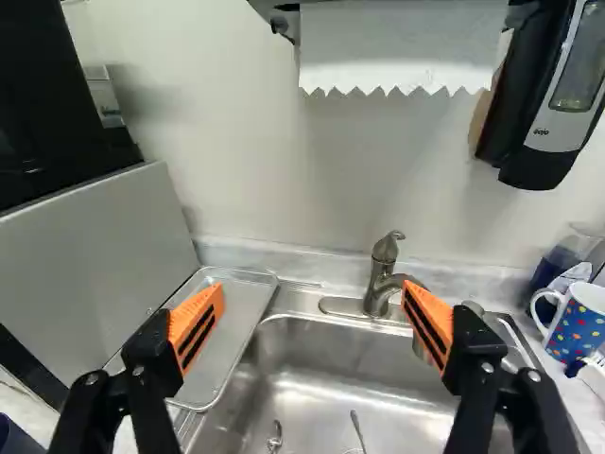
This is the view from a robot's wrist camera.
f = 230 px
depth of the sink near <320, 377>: 23 inches
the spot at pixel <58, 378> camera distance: 13 inches
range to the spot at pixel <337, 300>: 22 inches
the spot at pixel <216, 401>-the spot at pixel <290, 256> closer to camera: The spot at pixel <216, 401>
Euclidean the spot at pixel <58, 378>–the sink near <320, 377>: 20 inches
